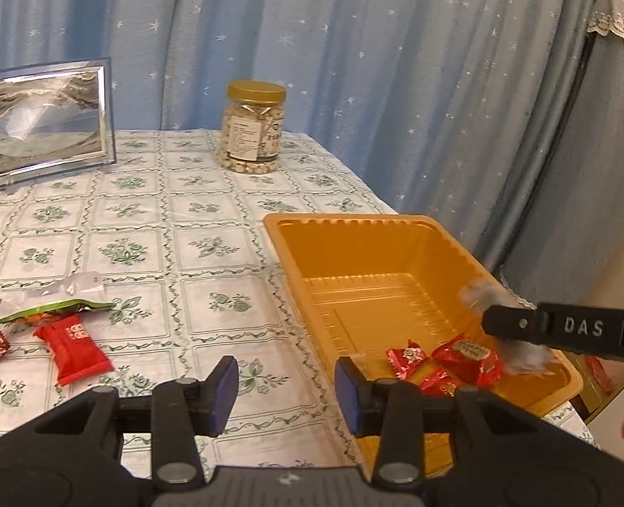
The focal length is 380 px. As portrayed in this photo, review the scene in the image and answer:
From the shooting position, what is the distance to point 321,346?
0.791ft

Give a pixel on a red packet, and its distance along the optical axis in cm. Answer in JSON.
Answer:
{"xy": [73, 350], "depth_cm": 23.5}

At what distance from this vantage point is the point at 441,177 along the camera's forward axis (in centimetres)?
125.8

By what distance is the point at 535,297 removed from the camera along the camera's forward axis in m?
1.203

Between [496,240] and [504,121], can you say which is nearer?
[504,121]

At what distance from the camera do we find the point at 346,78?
90.6 centimetres

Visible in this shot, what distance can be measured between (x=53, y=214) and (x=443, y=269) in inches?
18.63

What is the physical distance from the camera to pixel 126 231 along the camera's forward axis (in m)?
0.399

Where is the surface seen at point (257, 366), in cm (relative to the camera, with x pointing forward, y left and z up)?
(29.3, 4.3, -9.1)

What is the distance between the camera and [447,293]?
0.400 m

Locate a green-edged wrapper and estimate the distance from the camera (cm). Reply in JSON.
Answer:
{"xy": [55, 310], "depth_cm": 26.1}

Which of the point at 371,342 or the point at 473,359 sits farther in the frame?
the point at 371,342

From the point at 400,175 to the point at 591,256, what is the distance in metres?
0.759

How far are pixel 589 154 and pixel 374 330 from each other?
1.074 meters

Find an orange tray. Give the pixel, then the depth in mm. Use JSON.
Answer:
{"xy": [349, 236], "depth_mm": 404}

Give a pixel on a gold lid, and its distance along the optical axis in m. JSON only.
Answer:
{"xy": [257, 91], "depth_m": 0.540}

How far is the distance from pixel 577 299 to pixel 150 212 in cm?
141.5

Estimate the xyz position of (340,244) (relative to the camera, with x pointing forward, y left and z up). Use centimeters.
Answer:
(40.2, -3.1, 1.0)

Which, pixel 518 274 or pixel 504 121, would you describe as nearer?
pixel 504 121

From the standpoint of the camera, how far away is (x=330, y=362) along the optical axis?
231 millimetres

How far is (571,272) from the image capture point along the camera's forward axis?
43.50 inches
